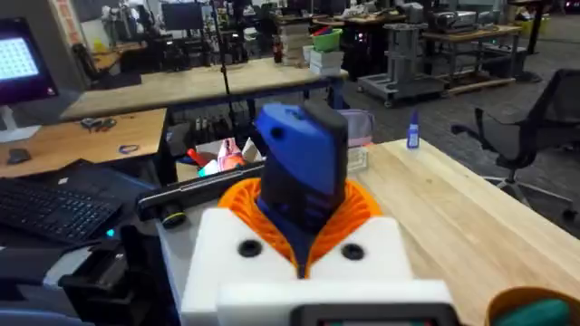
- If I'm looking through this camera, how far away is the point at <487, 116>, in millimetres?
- The camera sees the point at <487, 116> at a depth of 1777 mm.
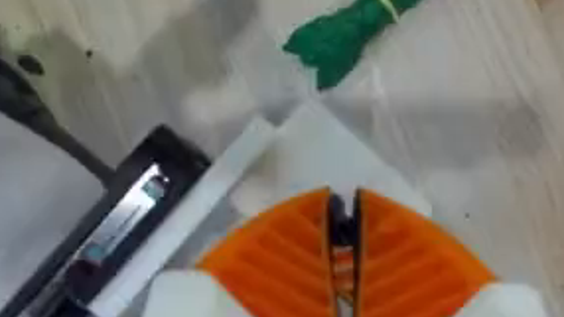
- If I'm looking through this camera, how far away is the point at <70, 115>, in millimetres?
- The camera sees the point at <70, 115> at a depth of 396 mm.
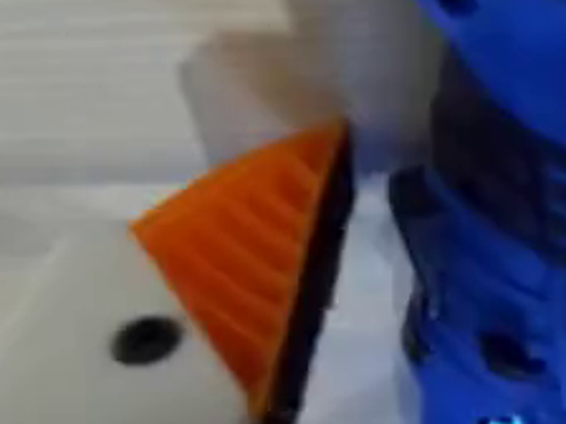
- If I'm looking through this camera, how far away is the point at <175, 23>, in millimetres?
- The camera sees the point at <175, 23> at a depth of 197 mm.
